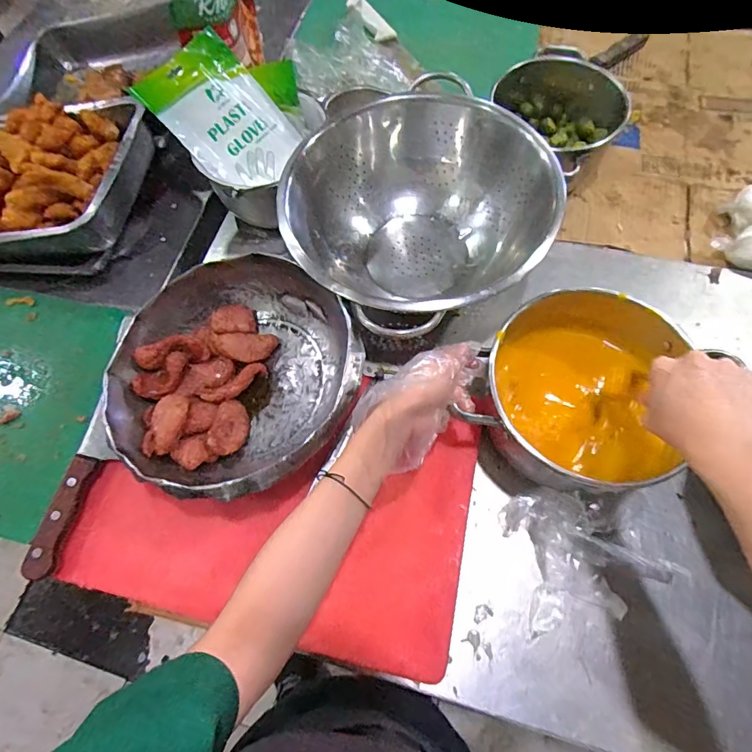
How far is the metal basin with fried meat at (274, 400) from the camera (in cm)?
50.9
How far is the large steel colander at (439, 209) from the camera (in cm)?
56.6
